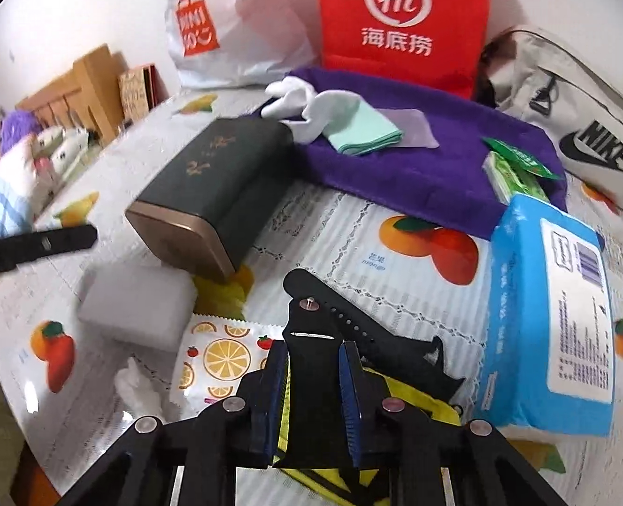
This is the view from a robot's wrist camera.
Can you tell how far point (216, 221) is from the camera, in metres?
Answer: 0.162 m
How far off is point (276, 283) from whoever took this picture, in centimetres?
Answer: 20.0 cm
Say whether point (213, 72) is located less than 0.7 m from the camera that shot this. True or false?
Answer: true
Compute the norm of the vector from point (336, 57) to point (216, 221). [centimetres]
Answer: 35.7 cm
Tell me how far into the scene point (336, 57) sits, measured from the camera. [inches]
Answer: 14.3 in
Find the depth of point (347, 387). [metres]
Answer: 0.089 m
